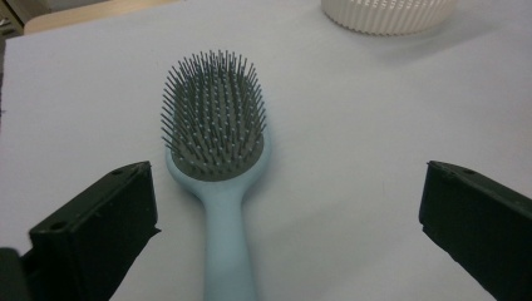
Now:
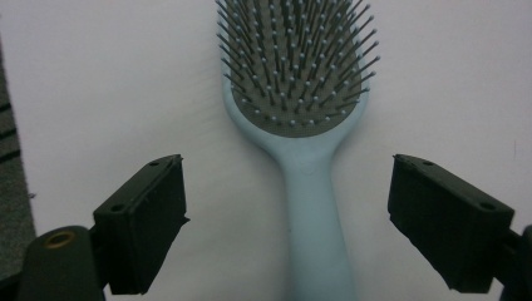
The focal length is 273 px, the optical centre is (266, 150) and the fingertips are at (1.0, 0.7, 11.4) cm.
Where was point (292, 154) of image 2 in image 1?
[211, 194]
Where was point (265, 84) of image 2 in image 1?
[193, 145]
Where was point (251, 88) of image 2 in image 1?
[184, 149]
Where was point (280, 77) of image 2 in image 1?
[202, 138]
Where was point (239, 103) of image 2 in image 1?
[175, 160]
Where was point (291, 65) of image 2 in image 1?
[207, 130]
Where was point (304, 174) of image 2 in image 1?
[220, 208]
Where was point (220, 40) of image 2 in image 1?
[162, 123]
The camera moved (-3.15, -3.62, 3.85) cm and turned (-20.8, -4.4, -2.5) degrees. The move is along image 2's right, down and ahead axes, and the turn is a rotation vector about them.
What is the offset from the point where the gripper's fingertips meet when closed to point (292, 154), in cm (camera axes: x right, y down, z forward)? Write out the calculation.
In image 1: (211, 194)
Lens distortion: small
Corrected for the turn = (211, 194) rotated by (20.8, 4.4, 2.5) degrees = (233, 92)
Disparity in y = 92 - 154 = -62 px
Pixels from centre = 92 - 150 = -58 px
Depth = (focal length * move down - pixels from centre * move ahead) / disparity = (273 * (-3.62) - (-58) * 3.85) / (-62) = (-988.26 - (-223.3)) / (-62) = -764.96 / (-62) = 12.3 cm
Right of the camera = (x - centre x) * depth / focal length = (292 - 266) * 12.3 / 273 = 1.2 cm
Down from the camera = (y - centre y) * depth / focal length = (154 - 150) * 12.3 / 273 = 0.2 cm
From the fingertips = (right, down, depth) - fingertips = (1.2, 0.2, 12.3) - (1.0, 0.7, 11.4) = (0.2, -0.5, 0.9) cm
Between the fingers? maybe
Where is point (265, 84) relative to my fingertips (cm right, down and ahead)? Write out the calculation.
In image 1: (193, 145)
Lens distortion: small
Corrected for the turn = (193, 145) rotated by (20.8, 4.4, 2.5) degrees = (213, 39)
Disparity in x = 213 - 265 = -52 px
Pixels from centre = 213 - 266 = -53 px
Depth = (focal length * move right - pixels from centre * move ahead) / disparity = (273 * (-3.15) - (-53) * 3.85) / (-52) = (-859.95 - (-204.05)) / (-52) = -655.9 / (-52) = 12.6 cm
Right of the camera = (x - centre x) * depth / focal length = (265 - 266) * 12.6 / 273 = 0.0 cm
Down from the camera = (y - centre y) * depth / focal length = (84 - 150) * 12.6 / 273 = -3.0 cm
From the fingertips = (right, down, depth) - fingertips = (0.0, -3.0, 12.6) - (1.0, 0.7, 11.4) = (-1.0, -3.7, 1.2) cm
Between the fingers? no
